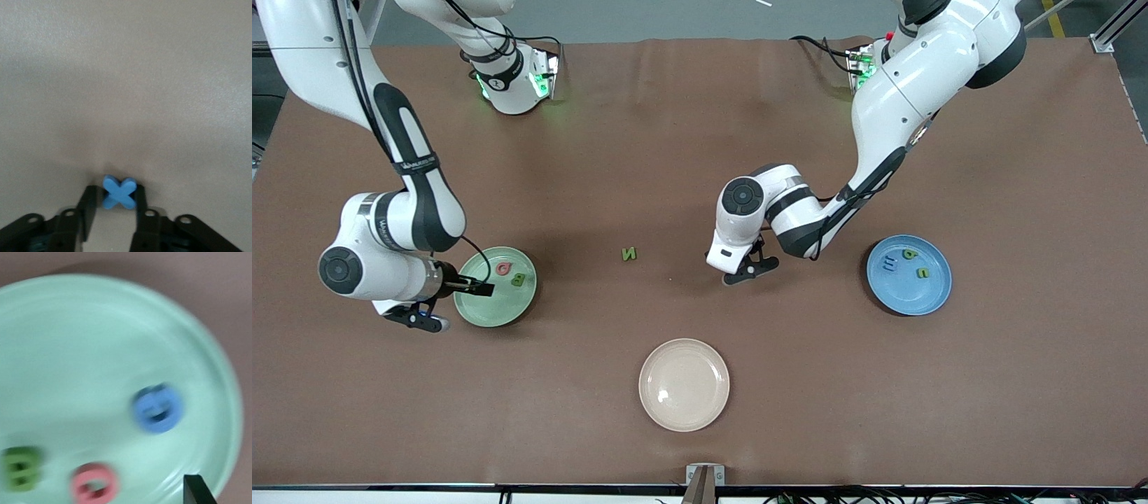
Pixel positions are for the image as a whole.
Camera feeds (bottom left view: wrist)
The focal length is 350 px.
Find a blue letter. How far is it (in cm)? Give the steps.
Location: (156, 408)
Edge pixels: (133, 414), (181, 404)
Size in pixels = sqrt((181 - 133)^2 + (414 - 404)^2) = 49 px
Real size ≈ 3.1 cm
Depth = focal length * real size / size in pixels = 350 * 3.1 / 49 = 22.1 cm
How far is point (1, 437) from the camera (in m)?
0.230
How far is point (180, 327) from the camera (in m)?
0.192
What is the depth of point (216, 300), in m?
0.206
